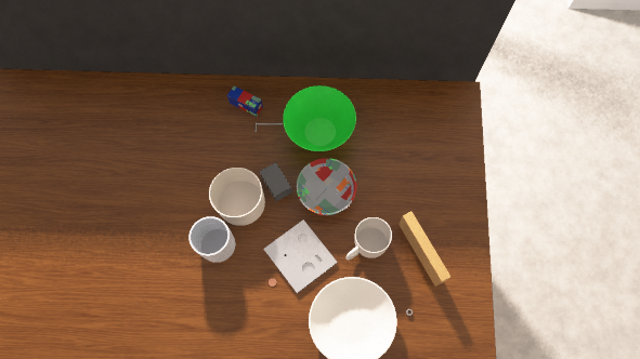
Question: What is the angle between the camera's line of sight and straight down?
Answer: 21 deg

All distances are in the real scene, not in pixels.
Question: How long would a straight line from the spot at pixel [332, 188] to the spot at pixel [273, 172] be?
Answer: 143 millimeters

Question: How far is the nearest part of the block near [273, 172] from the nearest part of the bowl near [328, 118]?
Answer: 65 millimeters

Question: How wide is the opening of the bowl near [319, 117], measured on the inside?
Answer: 164 millimeters

